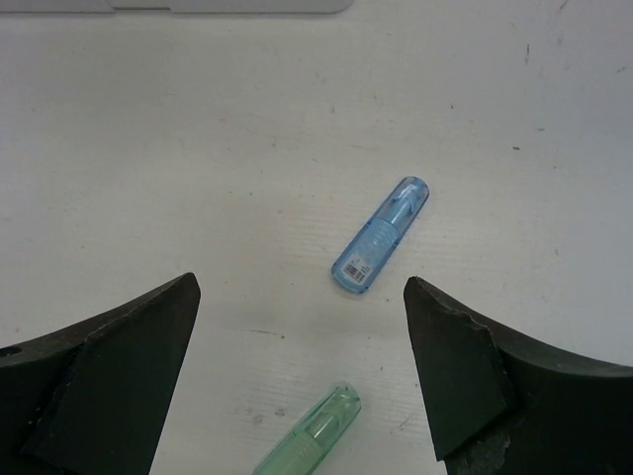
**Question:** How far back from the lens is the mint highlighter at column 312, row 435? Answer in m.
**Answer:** 0.234 meters

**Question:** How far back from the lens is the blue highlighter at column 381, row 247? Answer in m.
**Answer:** 0.244 meters

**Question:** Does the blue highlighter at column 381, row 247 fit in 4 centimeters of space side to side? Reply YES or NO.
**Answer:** YES

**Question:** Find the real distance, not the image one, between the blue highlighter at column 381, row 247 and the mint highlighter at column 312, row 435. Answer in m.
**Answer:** 0.122 meters

